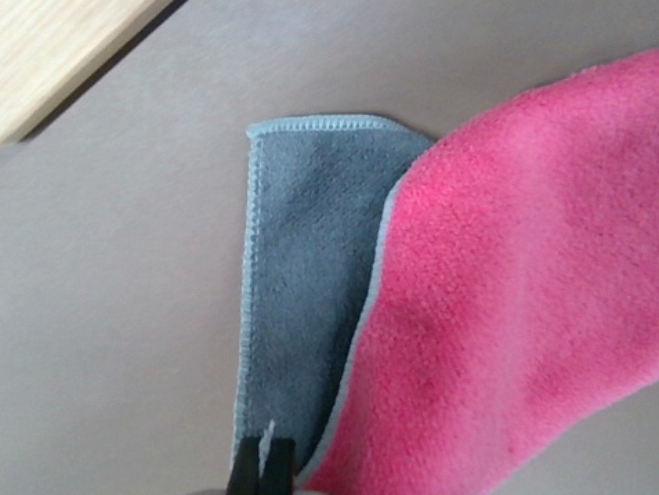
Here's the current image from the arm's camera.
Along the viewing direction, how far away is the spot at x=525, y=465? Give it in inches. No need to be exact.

That's 10 inches.

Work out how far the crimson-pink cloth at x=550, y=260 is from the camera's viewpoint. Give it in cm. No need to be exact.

Depth: 18 centimeters.

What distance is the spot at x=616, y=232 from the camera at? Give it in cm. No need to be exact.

About 18 centimeters.

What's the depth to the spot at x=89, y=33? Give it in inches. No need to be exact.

Looks like 8 inches.

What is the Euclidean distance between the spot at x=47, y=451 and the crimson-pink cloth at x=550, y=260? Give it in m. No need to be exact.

roughly 0.27 meters

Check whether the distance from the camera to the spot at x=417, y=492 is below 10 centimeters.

no

